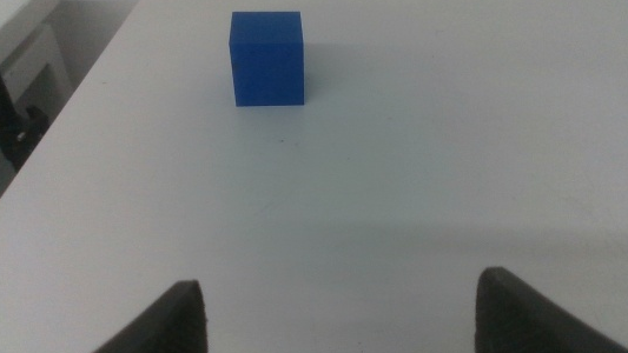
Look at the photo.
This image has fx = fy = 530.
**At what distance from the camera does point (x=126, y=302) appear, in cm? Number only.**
26.3

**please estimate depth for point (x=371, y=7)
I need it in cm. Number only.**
53.4

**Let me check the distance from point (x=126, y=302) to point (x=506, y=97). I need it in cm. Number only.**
30.1

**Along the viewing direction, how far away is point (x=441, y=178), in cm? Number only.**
33.1

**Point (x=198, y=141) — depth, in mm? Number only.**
363

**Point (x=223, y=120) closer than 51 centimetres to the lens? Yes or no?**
Yes

